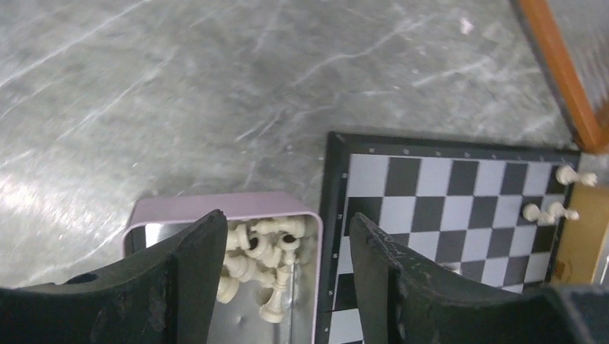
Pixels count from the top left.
what depth is point (205, 326) at
Use cm. Answer in a sentence. -> That's 11.5 centimetres.
Pick the nearer of point (373, 214) and point (209, 273). Tell me briefly. -> Point (209, 273).
Judging from the image, how far is point (373, 214) from point (170, 157), in cm? Tell me briefly. -> Approximately 15.5 centimetres.
So is point (9, 258) further from the camera than 40 centimetres, would you say? -> No
What's the range from the camera to point (71, 124), in cm? Tell me briefly. -> Somewhere near 19.7 centimetres.
So how far is point (205, 326) from point (71, 124), in cm? Answer in a sentence. -> That's roughly 15.5 centimetres.
What's the distance between point (209, 273) and point (9, 258), in cm? Tell me briefly. -> Around 16.6 centimetres.
